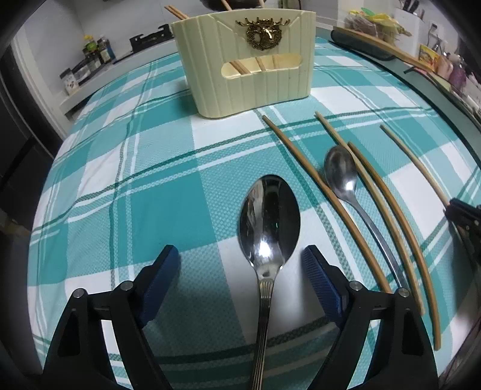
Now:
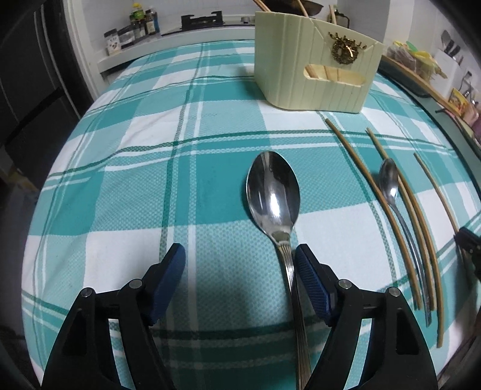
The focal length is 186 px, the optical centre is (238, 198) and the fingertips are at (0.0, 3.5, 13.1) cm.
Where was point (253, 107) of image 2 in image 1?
[185, 125]
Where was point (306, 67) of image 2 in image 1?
[231, 64]
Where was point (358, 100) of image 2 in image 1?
[300, 83]
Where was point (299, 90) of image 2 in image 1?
[224, 93]
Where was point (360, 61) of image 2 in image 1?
[288, 40]
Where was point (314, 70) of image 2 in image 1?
[242, 64]
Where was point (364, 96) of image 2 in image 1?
[307, 76]
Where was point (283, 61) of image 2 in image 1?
[197, 69]
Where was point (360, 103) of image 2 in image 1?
[305, 86]
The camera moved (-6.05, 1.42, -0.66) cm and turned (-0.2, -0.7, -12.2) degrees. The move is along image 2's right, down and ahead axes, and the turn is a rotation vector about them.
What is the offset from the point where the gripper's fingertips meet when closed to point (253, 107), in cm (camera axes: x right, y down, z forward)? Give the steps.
Same point in image 1: (185, 125)
Lens distortion: too large to triangulate
Depth by eye: about 21.3 cm
Right of the camera: about 1.9 cm
Down from the camera: about -11.5 cm
Offset = (right, down, depth) - fingertips = (1.9, -11.5, 21.3) - (0.0, 3.5, 13.1) = (1.9, -15.0, 8.2) cm
Would the fingertips close on that exact spot? no
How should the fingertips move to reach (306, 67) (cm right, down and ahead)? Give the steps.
Same point in image 1: (231, 64)
Lens distortion: too large to triangulate
Depth by eye: about 16.3 cm
Right of the camera: about 7.8 cm
Down from the camera: about -15.1 cm
Offset = (right, down, depth) - fingertips = (7.8, -15.1, 16.3) - (0.0, 3.5, 13.1) = (7.8, -18.6, 3.2) cm
Would the fingertips close on that exact spot? no
